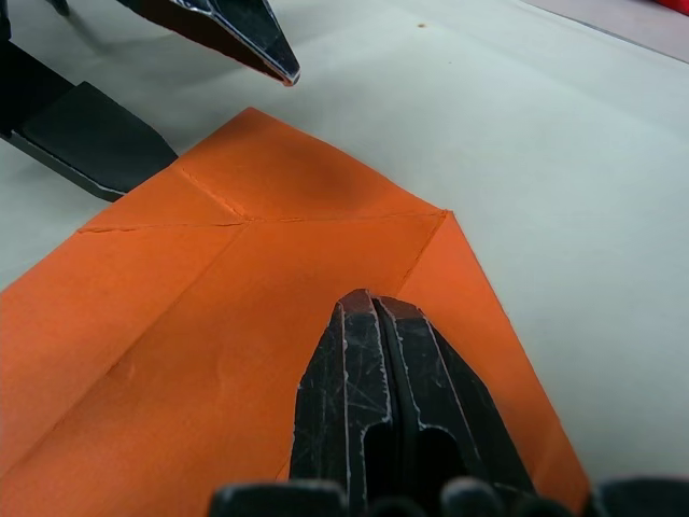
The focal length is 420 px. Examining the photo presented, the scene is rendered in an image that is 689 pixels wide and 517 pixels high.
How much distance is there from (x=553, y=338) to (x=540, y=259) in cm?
2.5

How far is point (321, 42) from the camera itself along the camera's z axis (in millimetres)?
184

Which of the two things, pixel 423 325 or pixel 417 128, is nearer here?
pixel 423 325

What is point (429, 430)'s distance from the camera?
58 mm

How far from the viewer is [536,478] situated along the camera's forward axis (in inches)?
3.18

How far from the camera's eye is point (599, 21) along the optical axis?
20.0 cm

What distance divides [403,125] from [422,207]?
0.041m

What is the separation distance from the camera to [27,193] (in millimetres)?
127

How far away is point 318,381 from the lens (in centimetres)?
6.7

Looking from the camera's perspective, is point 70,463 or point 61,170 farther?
point 61,170

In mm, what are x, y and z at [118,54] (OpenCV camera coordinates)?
(-89, -79, 164)

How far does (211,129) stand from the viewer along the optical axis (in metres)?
0.146

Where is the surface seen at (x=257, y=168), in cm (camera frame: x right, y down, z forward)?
(-2.8, -2.8, 13.6)

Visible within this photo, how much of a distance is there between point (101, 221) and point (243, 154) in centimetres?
4.7

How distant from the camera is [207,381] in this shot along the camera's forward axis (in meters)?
0.094

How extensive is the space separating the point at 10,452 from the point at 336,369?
0.073 metres

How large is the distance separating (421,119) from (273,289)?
0.089 metres

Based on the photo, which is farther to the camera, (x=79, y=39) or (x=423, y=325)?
(x=79, y=39)

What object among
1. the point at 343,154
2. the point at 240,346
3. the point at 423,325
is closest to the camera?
the point at 423,325

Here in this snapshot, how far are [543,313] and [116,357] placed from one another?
0.351 ft

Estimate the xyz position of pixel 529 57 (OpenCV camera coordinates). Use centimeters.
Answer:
(8.2, -8.8, 18.6)

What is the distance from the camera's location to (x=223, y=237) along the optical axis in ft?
0.391

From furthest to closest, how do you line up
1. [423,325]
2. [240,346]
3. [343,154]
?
[343,154]
[240,346]
[423,325]
